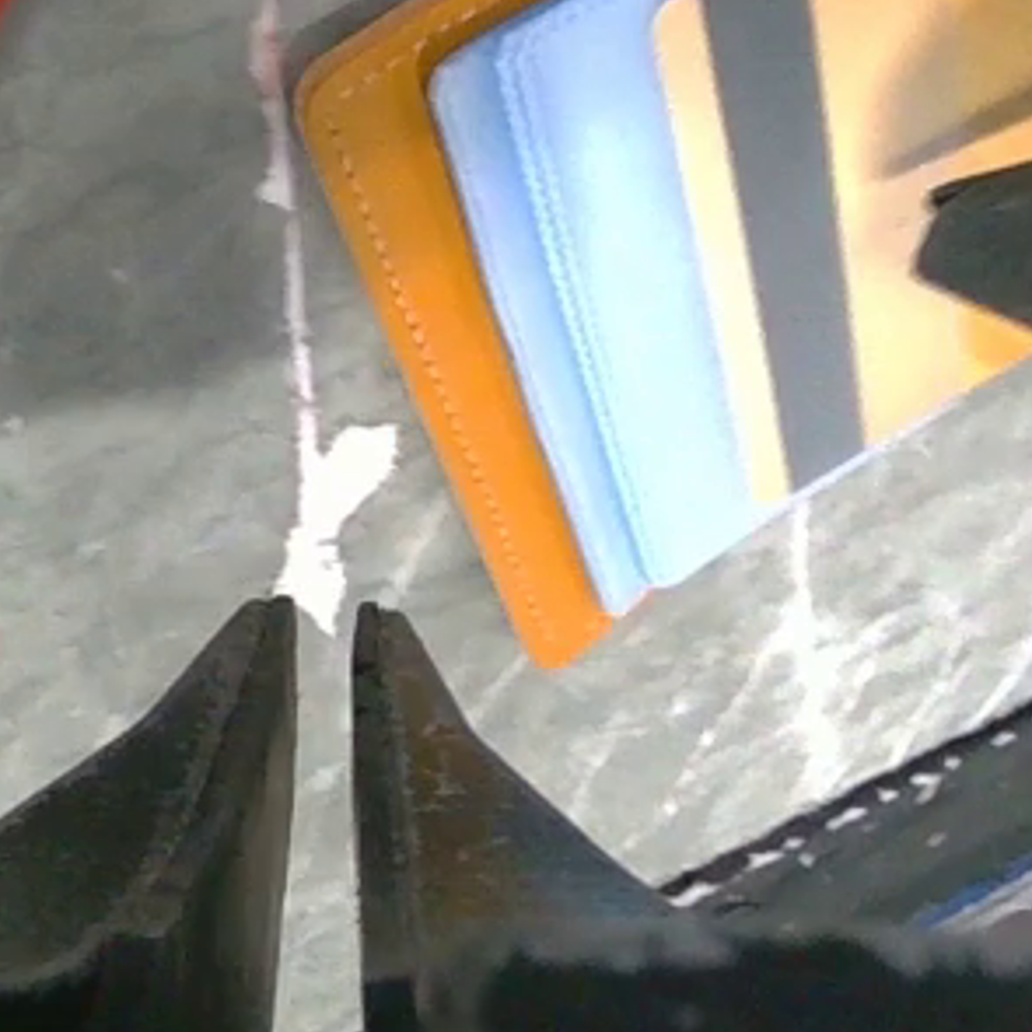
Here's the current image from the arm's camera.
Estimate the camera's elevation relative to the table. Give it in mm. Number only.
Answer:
132
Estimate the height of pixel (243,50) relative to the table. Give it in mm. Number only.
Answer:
0
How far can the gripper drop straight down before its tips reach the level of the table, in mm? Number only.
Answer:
34
